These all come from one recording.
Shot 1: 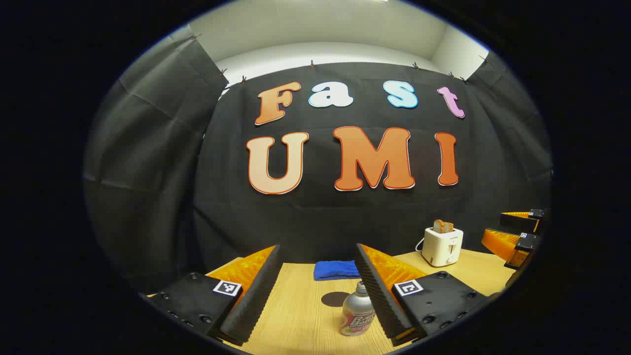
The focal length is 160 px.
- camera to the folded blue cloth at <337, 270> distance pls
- 46.3 centimetres
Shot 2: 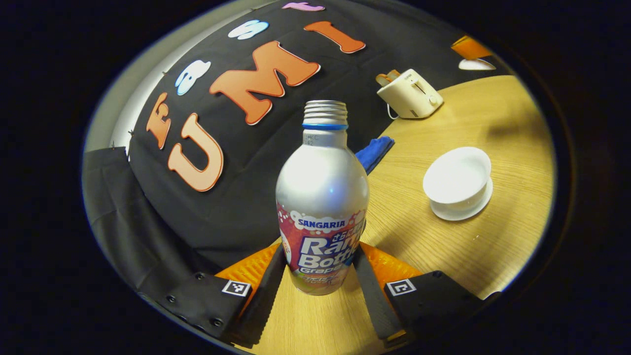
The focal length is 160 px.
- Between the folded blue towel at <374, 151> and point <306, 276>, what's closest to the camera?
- point <306, 276>
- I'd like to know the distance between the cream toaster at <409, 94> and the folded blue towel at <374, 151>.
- 22.3 centimetres
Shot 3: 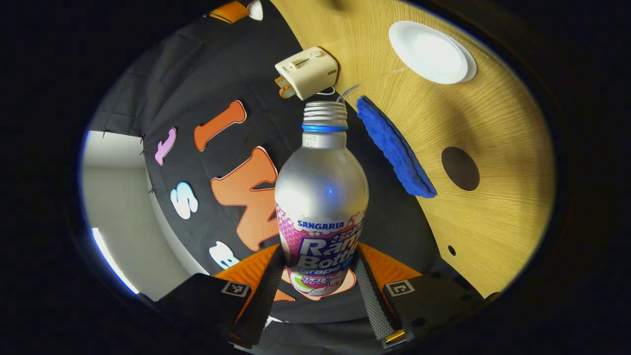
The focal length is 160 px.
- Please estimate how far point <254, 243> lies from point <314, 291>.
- 49.2 centimetres
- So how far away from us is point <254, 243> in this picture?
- 51.8 centimetres
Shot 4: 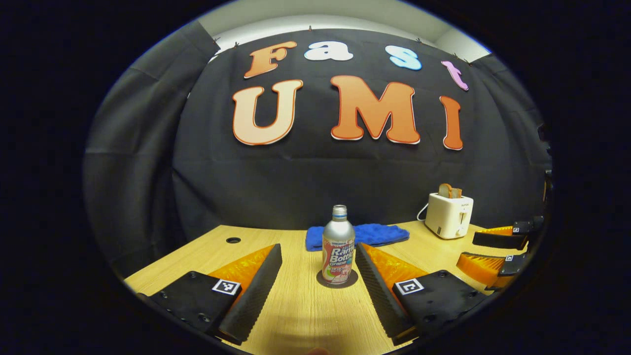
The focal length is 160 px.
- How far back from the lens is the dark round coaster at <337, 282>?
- 24.3 centimetres
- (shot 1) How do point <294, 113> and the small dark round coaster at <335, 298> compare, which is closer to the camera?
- the small dark round coaster at <335, 298>
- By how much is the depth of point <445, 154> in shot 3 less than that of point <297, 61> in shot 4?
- 28.8 centimetres
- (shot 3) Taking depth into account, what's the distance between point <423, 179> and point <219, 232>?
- 75.7 centimetres
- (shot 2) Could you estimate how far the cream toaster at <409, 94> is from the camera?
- 31.0 centimetres
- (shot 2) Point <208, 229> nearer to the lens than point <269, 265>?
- no
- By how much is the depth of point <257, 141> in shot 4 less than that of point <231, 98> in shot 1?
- 24.8 centimetres
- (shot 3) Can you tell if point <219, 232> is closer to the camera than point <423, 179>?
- no
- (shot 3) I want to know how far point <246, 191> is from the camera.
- 52.9 centimetres
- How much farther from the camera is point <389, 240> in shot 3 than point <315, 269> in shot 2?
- 35.8 centimetres
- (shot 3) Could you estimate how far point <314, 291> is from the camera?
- 11.1 centimetres
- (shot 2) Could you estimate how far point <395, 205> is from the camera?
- 21.5 centimetres
